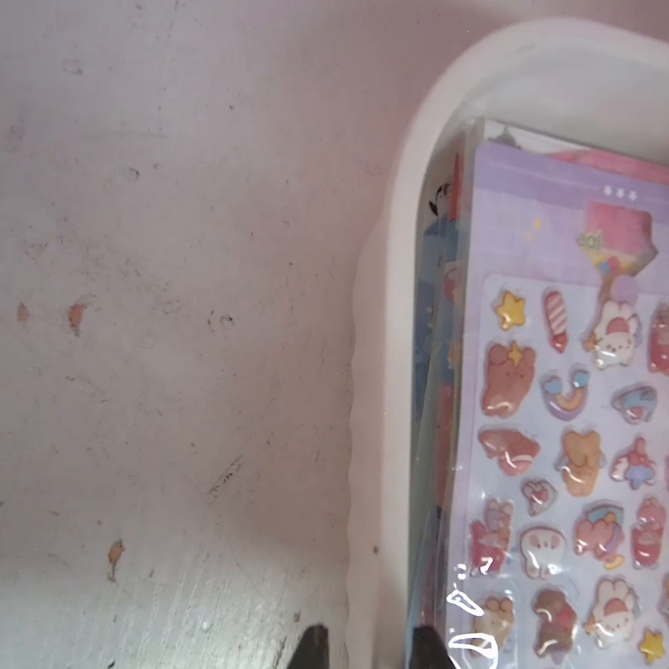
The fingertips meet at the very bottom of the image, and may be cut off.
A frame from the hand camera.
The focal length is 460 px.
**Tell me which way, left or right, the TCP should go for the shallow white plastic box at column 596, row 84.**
right

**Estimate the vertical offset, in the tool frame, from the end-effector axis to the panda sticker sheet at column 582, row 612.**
2.3 centimeters down

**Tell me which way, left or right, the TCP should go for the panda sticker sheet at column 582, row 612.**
right

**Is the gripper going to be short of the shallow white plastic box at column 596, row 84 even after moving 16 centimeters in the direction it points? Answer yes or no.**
no

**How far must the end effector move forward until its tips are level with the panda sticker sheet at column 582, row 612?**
2.9 centimeters

